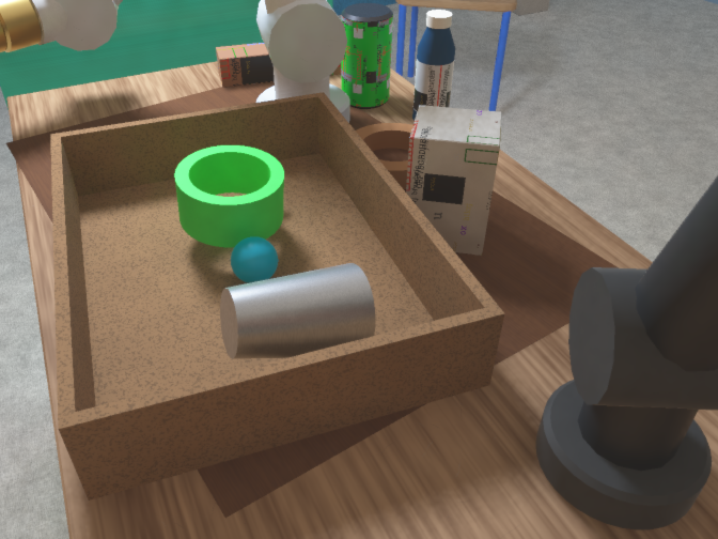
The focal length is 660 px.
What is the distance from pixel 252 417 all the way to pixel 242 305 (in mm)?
76

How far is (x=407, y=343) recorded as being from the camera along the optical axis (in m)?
0.451

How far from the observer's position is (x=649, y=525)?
418 mm

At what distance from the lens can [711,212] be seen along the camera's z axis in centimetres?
28.3

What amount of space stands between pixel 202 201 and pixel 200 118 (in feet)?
0.584

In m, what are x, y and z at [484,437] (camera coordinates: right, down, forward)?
(0.090, 0.121, 0.478)

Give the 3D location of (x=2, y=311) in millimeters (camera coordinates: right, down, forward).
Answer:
(-969, 115, 1753)

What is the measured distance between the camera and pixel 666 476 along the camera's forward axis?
1.364ft

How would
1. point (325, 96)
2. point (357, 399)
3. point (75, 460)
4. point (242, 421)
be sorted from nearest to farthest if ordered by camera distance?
point (75, 460), point (242, 421), point (357, 399), point (325, 96)

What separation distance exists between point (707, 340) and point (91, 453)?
1.157 ft

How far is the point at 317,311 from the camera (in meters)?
0.464

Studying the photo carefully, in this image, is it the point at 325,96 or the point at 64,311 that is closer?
the point at 64,311

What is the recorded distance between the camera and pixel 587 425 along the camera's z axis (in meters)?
0.429

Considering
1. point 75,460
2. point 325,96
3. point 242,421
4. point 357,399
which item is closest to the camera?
point 75,460

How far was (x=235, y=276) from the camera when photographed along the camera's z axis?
0.610 metres

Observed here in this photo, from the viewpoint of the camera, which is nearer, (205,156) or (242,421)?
(242,421)

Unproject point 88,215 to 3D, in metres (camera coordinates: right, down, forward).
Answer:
(-0.286, -0.057, 0.685)

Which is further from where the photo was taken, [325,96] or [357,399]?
[325,96]

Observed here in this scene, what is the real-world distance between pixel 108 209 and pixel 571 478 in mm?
523

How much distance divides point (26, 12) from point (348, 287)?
1.854ft

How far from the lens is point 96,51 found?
40.70 inches

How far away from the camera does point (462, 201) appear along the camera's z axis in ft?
2.006

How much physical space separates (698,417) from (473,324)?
0.609ft
